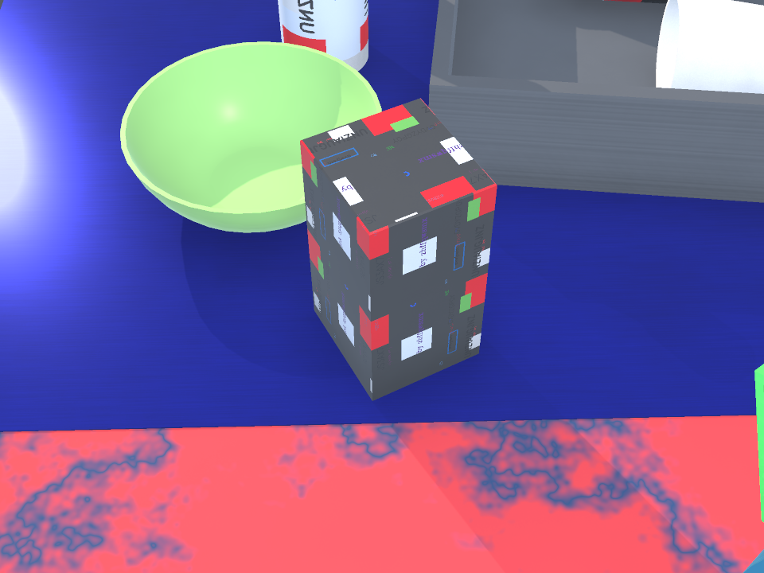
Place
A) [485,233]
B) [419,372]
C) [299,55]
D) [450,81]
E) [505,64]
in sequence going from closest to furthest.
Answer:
[485,233] → [419,372] → [450,81] → [299,55] → [505,64]

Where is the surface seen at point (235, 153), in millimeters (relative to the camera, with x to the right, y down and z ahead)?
(-93, -85, 667)

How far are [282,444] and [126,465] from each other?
3.10 inches

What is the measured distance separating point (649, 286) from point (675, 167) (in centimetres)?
8.1

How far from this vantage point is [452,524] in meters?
0.502

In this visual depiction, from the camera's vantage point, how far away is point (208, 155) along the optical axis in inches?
26.16

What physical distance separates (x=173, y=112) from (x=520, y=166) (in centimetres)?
21.9

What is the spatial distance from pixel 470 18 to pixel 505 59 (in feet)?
0.174

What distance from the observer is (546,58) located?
2.402ft

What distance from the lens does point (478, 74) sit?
0.721m

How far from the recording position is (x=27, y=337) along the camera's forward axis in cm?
57.7

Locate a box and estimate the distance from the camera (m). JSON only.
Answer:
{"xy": [398, 244], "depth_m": 0.466}

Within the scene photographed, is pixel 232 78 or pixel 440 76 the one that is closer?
pixel 440 76

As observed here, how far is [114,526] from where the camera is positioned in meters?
0.502

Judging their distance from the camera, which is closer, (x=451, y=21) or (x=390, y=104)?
(x=451, y=21)

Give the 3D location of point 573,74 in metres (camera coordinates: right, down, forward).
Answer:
(0.132, -0.146, 0.720)

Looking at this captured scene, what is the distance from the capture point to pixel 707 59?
0.644 metres

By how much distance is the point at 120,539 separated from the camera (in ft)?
1.632
